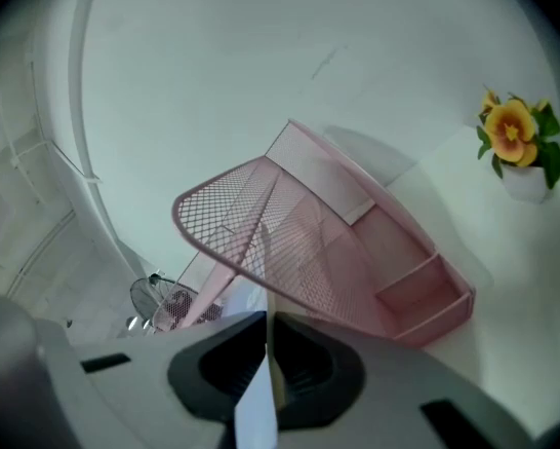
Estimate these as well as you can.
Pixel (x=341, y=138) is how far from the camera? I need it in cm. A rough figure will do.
The depth is 32 cm.

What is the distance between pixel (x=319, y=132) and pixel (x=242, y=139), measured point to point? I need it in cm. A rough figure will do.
I get 19 cm.

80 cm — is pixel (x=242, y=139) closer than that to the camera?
yep

